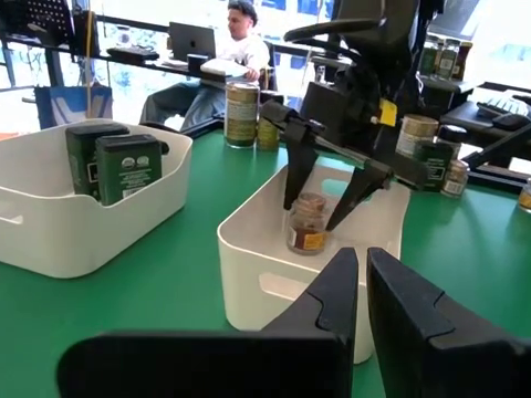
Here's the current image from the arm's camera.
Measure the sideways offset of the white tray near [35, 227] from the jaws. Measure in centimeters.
23.0 left

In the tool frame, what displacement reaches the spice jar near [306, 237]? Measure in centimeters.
2.3 left, then 10.6 down, then 24.3 forward

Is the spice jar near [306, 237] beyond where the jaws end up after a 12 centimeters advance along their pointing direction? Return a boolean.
true

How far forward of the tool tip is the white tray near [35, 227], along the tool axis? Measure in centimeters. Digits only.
15.5

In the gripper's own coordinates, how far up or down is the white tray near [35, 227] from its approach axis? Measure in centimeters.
5.6 down

